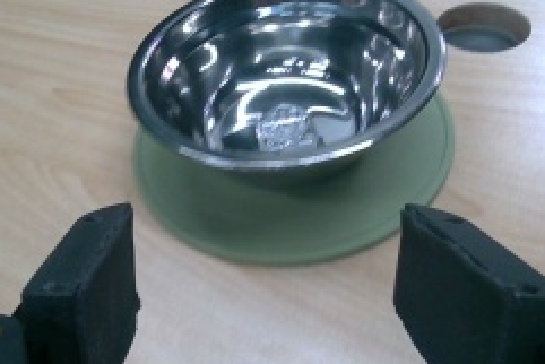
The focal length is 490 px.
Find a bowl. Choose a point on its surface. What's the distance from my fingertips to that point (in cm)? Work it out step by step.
Where the fingertips would meet: pixel (261, 240), depth ≈ 11.2 cm
Bowl: pixel (288, 68), depth ≈ 26.7 cm
Forward = object depth − fingertip depth = 26.7 − 11.2 = 15.5 cm
Right of the fingertips ≈ 2.7 cm
Down from the fingertips ≈ -8.4 cm
Straight-line distance = √(forward² + right² + down²) = √(15.5² + 2.7² + (-8.4)²) = 17.8 cm
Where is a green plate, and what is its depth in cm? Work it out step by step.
Location: (308, 222)
Opposite edges: (151, 206), (449, 169)
Apparent span = √((449 − 151)² + (206 − 169)²) = 300 px
True span ≈ 13.8 cm
Depth = focal length × true span / apparent span = 490 × 13.8 / 300 = 22.5 cm
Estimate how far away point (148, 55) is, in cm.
23.1
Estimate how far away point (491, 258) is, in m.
0.078
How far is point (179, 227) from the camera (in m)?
0.226
